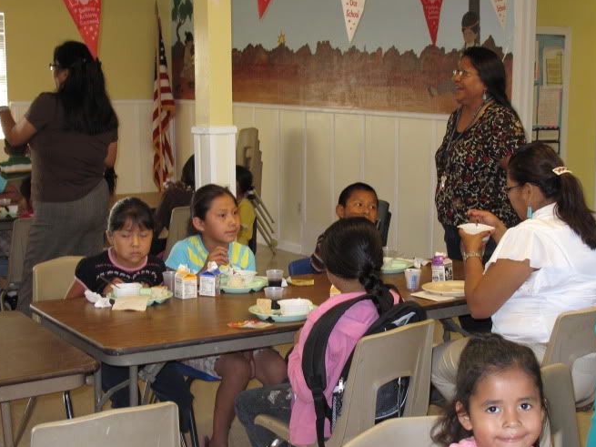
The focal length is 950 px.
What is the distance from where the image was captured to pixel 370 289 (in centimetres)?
296

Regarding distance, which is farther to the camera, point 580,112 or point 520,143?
point 580,112

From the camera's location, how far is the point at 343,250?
2.97 meters

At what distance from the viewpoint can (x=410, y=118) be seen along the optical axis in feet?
24.6

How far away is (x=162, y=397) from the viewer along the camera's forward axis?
3722 mm

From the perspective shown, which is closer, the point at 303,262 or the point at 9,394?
the point at 9,394

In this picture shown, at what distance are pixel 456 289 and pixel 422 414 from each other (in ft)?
2.92

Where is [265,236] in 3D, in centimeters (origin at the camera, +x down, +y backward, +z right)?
(11, -840, -29)

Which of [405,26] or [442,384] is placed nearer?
[442,384]

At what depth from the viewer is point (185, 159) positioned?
35.9 ft

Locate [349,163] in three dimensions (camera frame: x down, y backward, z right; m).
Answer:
(-0.52, -8.26, 0.45)

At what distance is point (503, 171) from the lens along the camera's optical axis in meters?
4.68

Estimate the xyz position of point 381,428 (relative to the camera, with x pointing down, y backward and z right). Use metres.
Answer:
(0.43, -1.98, 0.18)

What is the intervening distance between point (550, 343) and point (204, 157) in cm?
293

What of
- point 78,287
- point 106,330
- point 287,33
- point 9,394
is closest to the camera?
point 9,394

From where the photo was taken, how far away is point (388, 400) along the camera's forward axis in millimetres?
3016

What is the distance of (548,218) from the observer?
335cm

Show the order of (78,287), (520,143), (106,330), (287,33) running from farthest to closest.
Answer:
(287,33), (520,143), (78,287), (106,330)

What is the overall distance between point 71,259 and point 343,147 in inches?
180

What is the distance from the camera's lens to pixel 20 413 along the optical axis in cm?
447

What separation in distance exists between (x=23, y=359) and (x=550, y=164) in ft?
6.35

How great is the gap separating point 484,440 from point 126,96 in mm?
9489

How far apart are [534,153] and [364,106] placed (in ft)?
15.1
